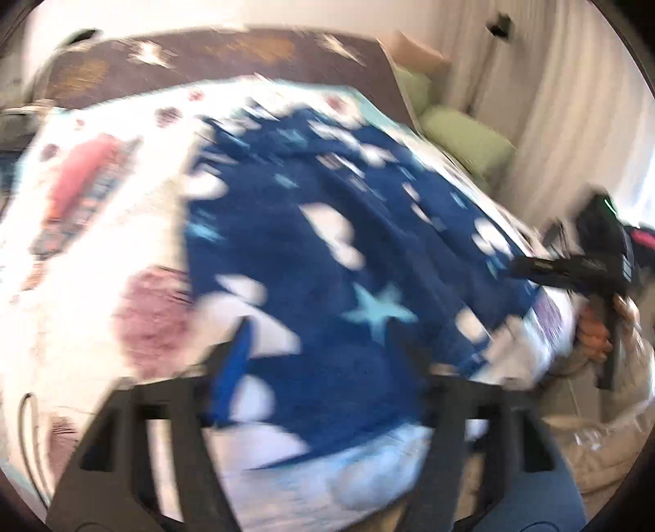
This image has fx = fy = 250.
Question: Between the white printed bed sheet at (102, 245) and the surface at (249, 144), how far is it, in m? A rough figure will do. Format: JSON
Answer: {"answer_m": 0.25}

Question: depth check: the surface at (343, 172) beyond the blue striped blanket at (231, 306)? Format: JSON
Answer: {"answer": null}

Question: Does the photo show a dark blue fleece garment? Format: JSON
Answer: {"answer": true}

